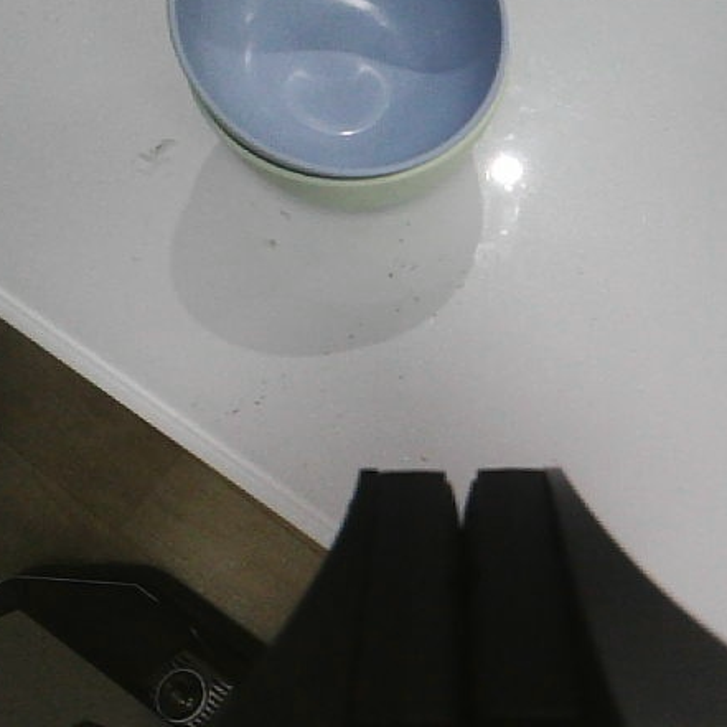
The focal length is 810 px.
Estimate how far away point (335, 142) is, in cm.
37.4
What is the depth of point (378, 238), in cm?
37.2
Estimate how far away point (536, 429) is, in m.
0.34
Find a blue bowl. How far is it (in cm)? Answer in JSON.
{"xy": [343, 55], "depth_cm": 38.4}
